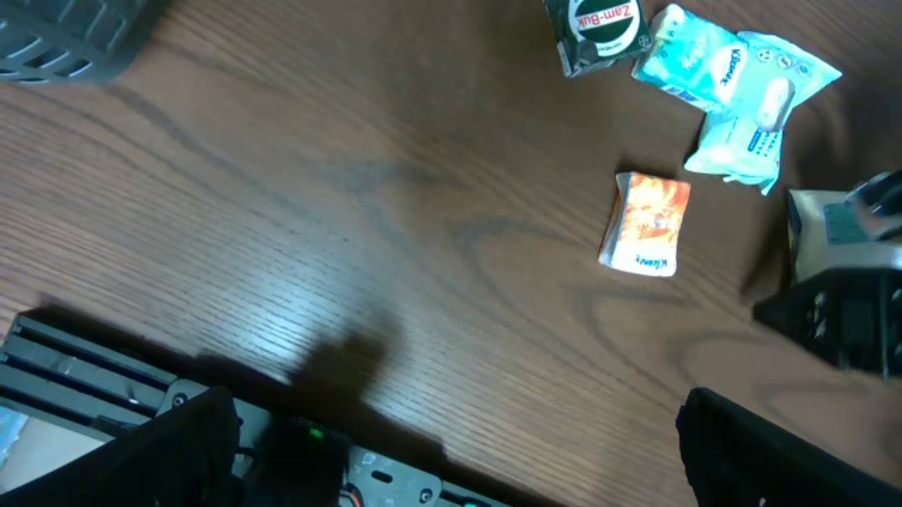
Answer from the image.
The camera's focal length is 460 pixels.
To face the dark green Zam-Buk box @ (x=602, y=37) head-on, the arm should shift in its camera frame up.
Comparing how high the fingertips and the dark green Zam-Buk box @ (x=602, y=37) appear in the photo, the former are lower.
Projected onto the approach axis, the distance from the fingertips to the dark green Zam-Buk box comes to 29.4 centimetres.
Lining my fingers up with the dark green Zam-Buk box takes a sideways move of 10.7 centimetres right.
